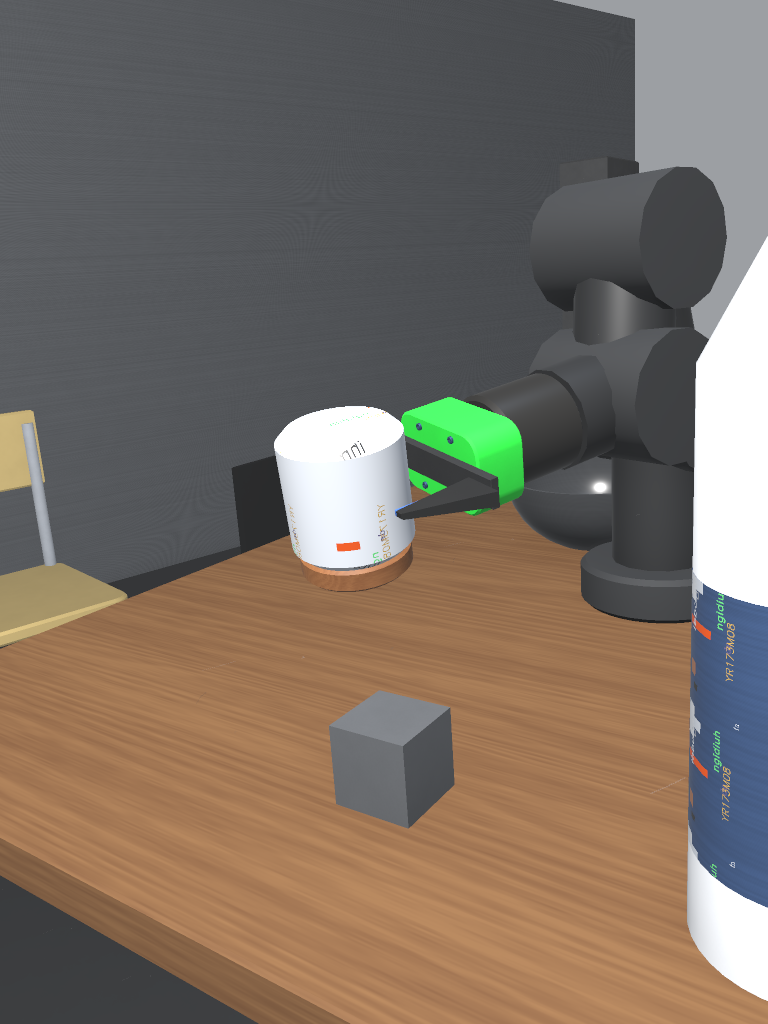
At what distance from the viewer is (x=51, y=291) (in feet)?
10.784

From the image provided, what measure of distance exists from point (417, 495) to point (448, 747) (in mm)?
693

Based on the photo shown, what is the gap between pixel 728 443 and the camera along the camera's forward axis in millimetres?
299

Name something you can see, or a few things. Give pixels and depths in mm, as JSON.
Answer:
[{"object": "jar", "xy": [347, 496], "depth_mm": 507}]

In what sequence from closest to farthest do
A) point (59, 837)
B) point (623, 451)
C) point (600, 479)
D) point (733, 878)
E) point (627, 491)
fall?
point (733, 878) → point (59, 837) → point (623, 451) → point (627, 491) → point (600, 479)

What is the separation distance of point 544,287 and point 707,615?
0.409 metres

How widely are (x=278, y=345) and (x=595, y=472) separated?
10.341 feet

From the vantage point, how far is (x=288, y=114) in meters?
3.841

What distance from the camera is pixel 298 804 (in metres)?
0.482

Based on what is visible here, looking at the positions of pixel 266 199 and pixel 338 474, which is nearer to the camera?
pixel 338 474

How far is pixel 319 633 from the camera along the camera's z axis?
719mm

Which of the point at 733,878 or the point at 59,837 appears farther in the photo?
the point at 59,837

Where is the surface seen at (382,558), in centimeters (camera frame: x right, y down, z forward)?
(-0.1, 2.8, 53.0)

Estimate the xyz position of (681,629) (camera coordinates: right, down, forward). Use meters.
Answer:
(0.225, 0.089, 0.676)

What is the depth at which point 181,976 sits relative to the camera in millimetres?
402

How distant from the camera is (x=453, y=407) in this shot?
23.19 inches

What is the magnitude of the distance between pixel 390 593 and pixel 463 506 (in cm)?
29.0

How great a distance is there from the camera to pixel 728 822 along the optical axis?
1.082ft
